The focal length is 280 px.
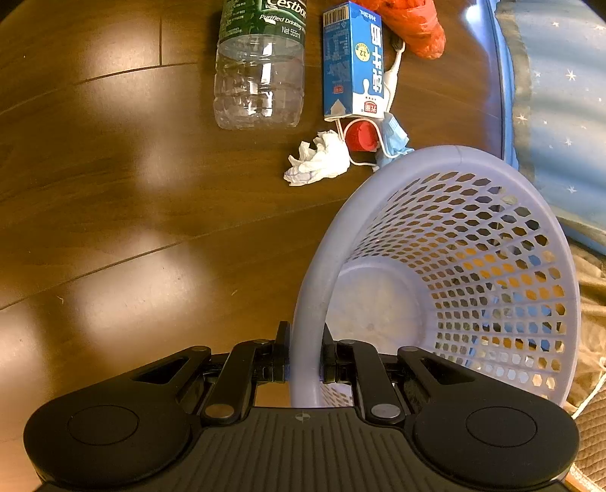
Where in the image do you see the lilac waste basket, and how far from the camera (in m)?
(447, 242), 0.207 m

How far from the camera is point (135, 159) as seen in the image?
0.168 meters

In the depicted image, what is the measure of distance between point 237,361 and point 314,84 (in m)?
0.251

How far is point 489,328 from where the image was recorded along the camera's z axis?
0.205 m

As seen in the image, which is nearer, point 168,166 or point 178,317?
point 168,166

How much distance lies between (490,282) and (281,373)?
20.0cm

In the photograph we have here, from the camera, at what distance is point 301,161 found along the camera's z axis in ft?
0.747

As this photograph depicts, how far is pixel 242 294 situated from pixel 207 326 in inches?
1.74

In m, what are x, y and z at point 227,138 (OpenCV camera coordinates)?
(-0.056, -0.099, 0.203)

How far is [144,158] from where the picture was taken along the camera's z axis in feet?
0.563

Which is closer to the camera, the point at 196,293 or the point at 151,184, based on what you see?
the point at 151,184

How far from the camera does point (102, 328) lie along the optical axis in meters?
0.186

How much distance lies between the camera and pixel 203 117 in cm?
18.7

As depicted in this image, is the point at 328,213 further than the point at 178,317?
Yes

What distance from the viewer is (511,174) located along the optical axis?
0.439 feet

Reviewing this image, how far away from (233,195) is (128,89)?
123 millimetres

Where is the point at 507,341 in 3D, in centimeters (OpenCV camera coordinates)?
(17.8, 6.6, 18.9)

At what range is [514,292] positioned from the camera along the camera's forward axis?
0.605 ft
